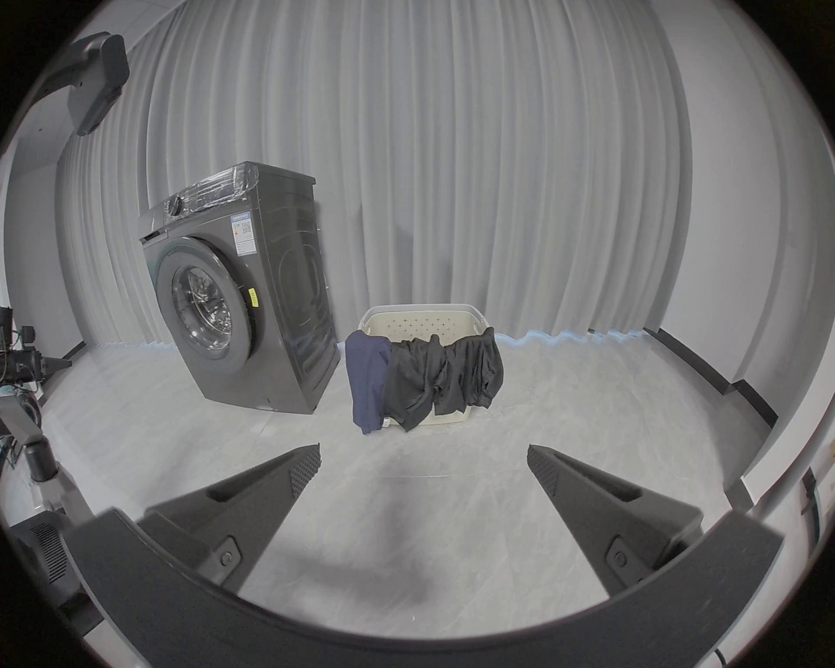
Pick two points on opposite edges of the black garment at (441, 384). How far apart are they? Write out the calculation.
Real size: about 22.3 cm
Edges: (432, 336), (447, 413)
Size in the image = sqrt((447 - 432)^2 + (413 - 336)^2) = 78 px
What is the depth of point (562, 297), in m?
1.118
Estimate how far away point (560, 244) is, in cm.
100.6
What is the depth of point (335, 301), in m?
1.119
